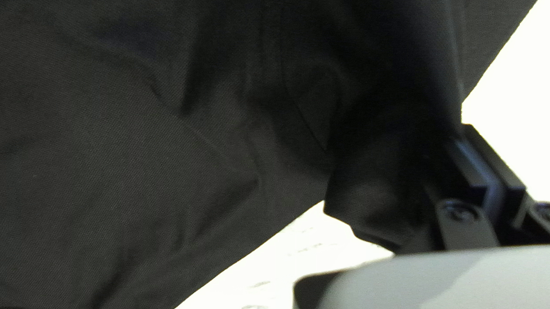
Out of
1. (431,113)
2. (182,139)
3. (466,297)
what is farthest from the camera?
(182,139)

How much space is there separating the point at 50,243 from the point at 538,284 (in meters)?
0.22

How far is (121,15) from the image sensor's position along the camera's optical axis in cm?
18.0

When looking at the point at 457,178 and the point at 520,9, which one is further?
the point at 520,9

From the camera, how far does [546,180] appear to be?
26.5 cm

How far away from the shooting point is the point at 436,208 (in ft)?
0.37

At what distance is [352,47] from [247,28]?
0.04m

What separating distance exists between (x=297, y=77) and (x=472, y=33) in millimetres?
77

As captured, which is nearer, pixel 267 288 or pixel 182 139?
pixel 182 139

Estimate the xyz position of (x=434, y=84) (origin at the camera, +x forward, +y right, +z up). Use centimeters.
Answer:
(14.6, 5.1, 2.2)

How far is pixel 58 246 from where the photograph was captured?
0.747 feet

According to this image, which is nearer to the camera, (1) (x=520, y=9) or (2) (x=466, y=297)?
(2) (x=466, y=297)

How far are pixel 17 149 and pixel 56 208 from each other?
0.04 metres

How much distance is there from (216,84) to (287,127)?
38mm

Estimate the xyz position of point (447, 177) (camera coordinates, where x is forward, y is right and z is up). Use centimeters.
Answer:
(12.8, 4.8, -0.7)

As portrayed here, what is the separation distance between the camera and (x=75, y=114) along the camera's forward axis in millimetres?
198

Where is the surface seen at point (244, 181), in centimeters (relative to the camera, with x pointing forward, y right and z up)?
(22.4, -1.5, -1.3)

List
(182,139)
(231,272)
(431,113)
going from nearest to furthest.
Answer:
(431,113) → (182,139) → (231,272)

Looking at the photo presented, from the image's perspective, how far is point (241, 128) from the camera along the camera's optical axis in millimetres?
210

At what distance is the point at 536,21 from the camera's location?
8.28 inches

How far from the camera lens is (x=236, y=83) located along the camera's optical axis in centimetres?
20.1

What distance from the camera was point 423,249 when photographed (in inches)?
4.19

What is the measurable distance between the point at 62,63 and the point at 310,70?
0.10 metres
